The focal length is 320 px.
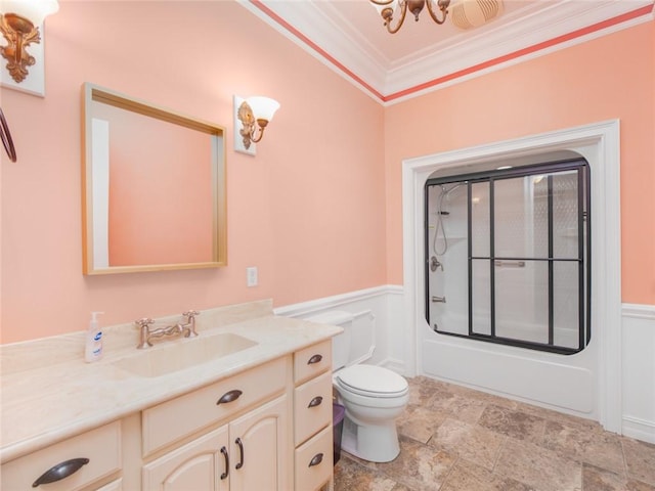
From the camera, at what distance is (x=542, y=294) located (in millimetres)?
2834

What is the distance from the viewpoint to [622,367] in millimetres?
2070

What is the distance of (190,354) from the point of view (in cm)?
142

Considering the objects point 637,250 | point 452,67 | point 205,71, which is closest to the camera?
point 205,71

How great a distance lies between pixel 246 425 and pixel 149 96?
1.43m

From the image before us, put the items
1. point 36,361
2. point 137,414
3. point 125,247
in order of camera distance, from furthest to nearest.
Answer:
point 125,247 → point 36,361 → point 137,414

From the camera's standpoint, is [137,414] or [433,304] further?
[433,304]

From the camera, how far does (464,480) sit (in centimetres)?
169

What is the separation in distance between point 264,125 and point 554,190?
2395mm

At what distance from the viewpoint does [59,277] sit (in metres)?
1.16

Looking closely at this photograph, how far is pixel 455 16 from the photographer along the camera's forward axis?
210 centimetres

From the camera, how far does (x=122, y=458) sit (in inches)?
33.5

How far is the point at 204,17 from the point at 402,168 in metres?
1.93

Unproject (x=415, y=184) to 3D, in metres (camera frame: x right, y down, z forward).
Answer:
(0.81, -0.56, 2.94)

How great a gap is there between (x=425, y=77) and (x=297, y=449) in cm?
292

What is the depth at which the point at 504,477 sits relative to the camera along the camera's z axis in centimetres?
171

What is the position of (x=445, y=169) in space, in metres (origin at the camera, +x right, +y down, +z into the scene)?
(1.11, -0.72, 3.00)

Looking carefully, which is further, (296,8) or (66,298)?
(296,8)

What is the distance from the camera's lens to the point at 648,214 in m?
1.97

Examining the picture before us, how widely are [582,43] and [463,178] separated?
121 cm

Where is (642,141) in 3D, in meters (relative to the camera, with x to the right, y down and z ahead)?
(1.96, -0.65, 1.98)

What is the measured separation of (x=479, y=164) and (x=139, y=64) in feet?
8.50

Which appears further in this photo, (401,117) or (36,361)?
(401,117)
